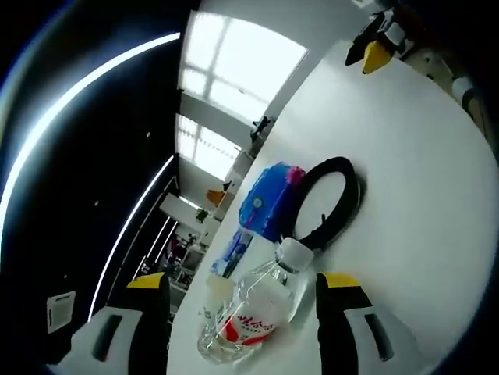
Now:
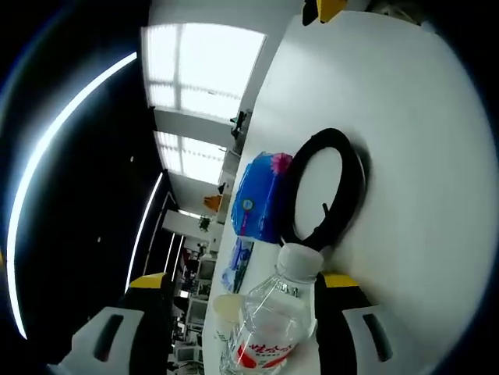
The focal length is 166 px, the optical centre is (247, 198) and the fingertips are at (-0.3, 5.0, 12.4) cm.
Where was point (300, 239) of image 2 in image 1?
[297, 238]
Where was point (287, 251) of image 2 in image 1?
[288, 243]
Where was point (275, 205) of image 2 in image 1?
[281, 208]
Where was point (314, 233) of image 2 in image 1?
[310, 234]
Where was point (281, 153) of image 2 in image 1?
[297, 167]
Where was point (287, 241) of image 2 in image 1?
[287, 236]
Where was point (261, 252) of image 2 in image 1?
[257, 248]
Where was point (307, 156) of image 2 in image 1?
[318, 175]
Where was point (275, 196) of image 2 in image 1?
[283, 201]
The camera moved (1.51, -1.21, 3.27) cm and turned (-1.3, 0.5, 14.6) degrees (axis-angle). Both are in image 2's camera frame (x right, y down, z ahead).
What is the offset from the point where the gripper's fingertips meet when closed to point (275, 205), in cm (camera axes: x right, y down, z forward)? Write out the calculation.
Match in image 1: (281, 208)
Lens distortion: small
Without the rotation = (281, 208) rotated by (1.3, -0.5, -14.6) degrees = (280, 196)
Shift in y = 196 - 205 = -9 px, too small to triangulate
Estimated depth ≈ 22.7 cm
Right of the camera = (x - centre x) × depth / focal length = (275 - 247) × 22.7 / 166 = 3.8 cm
Down from the camera = (y - centre y) × depth / focal length = (205 - 198) × 22.7 / 166 = 1.0 cm
From the fingertips = (right, down, depth) - fingertips = (3.8, 1.0, 22.7) - (-0.3, 5.0, 12.4) = (4.1, -4.0, 10.3) cm
Between the fingers? no
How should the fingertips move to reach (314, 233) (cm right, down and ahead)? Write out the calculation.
Match in image 1: (310, 234)
Lens distortion: small
Without the rotation = (310, 234) rotated by (1.3, -0.5, -14.6) degrees = (315, 213)
Shift in y = 213 - 233 = -20 px
Pixels from centre = 213 - 198 = 15 px
Depth = (focal length × move down - pixels from centre × move ahead) / shift = (166 × (-1.21) - 15 × 3.27) / (-20) = (-200.86 - 49.05) / (-20) = -249.91 / (-20) = 12.5 cm
Right of the camera ≈ 5.5 cm
Down from the camera ≈ 2.9 cm
From the fingertips = (right, down, depth) - fingertips = (5.5, 2.9, 12.5) - (-0.3, 5.0, 12.4) = (5.8, -2.1, 0.1) cm
Between the fingers? no
